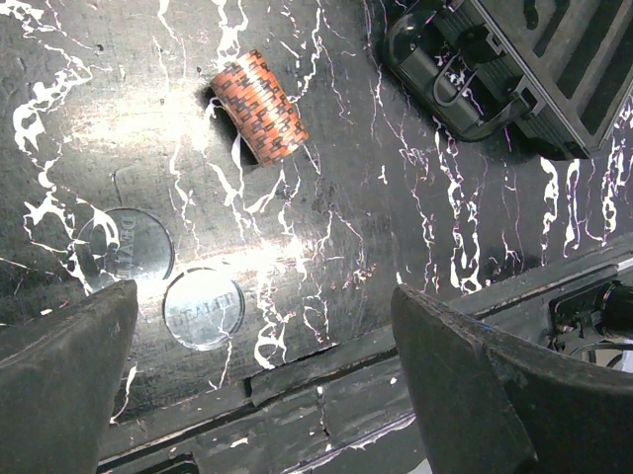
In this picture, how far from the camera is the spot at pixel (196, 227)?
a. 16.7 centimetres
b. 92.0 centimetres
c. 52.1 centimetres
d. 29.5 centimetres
d
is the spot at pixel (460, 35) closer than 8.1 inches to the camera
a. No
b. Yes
a
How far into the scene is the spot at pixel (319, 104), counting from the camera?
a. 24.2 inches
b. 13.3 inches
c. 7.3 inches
b
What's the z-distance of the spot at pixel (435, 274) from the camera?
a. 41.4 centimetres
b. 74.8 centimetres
a
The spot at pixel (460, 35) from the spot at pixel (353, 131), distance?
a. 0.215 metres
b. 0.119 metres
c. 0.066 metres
b
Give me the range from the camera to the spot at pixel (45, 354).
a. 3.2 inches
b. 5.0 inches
a
